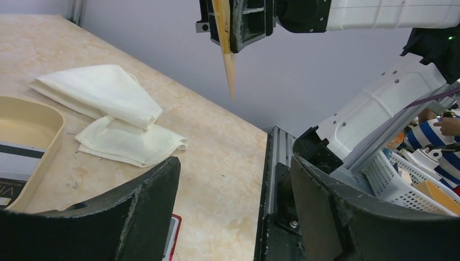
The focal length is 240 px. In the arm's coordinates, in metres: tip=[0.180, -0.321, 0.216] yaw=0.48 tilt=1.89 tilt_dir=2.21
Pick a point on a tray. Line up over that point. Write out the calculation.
Tray: pixel (32, 122)
Going straight down, the gripper lands: below the picture
Gap right in the picture ≈ -0.236 m
Gap up in the picture ≈ 0.179 m
Picture right, in the arm's axes = (cos(yaw), sin(yaw)) = (cos(0.48), sin(0.48)) = (0.887, 0.462)
Picture up, in the arm's axes = (-sin(yaw), cos(yaw)) = (-0.462, 0.887)
Move = gap right * picture right + gap up * picture up = -0.236 * (0.887, 0.462) + 0.179 * (-0.462, 0.887) = (-0.292, 0.050) m
Goal = tip + move = (0.180, -0.321) + (-0.292, 0.050) = (-0.112, -0.271) m
Length of the move = sqrt((-0.292)^2 + 0.050^2) = 0.296 m
Lined up before the move (within 0.02 m)? 0.296 >= 0.02, so no
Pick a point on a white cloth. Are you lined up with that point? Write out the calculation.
White cloth: pixel (96, 89)
Going straight down, the gripper lands: below the picture
Gap right in the picture ≈ -0.205 m
Gap up in the picture ≈ 0.294 m
Picture right, in the arm's axes = (cos(yaw), sin(yaw)) = (cos(0.48), sin(0.48)) = (0.887, 0.462)
Picture up, in the arm's axes = (-sin(yaw), cos(yaw)) = (-0.462, 0.887)
Move = gap right * picture right + gap up * picture up = -0.205 * (0.887, 0.462) + 0.294 * (-0.462, 0.887) = (-0.318, 0.166) m
Goal = tip + move = (0.180, -0.321) + (-0.318, 0.166) = (-0.138, -0.155) m
Length of the move = sqrt((-0.318)^2 + 0.166^2) = 0.359 m
Lined up (within 0.02 m)? 0.359 >= 0.02, so no
